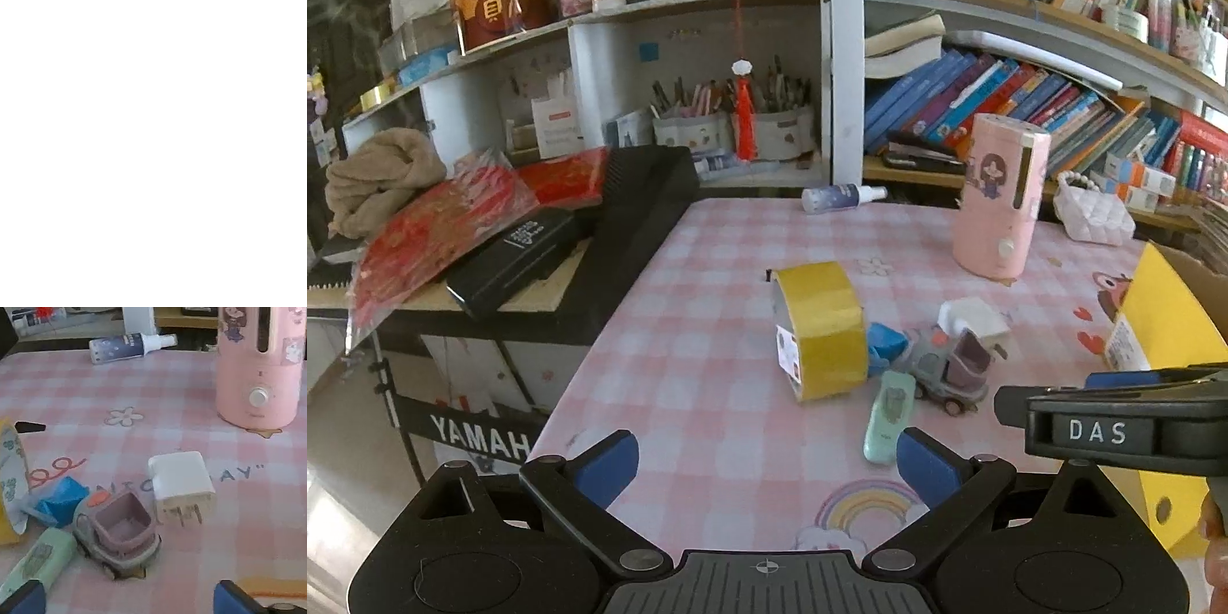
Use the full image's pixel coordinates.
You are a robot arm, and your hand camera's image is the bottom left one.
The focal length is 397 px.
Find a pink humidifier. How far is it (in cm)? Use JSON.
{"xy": [259, 337], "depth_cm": 30.5}
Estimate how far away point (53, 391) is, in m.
0.475
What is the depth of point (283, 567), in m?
0.255
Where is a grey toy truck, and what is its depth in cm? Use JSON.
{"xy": [117, 537], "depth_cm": 25.4}
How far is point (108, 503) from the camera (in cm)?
25.2
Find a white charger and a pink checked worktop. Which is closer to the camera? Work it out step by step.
White charger: pixel (182, 486), depth ≈ 28.5 cm
Pink checked worktop: pixel (167, 396), depth ≈ 43.6 cm
Depths: 28.5 < 43.6
Closer to the camera: white charger
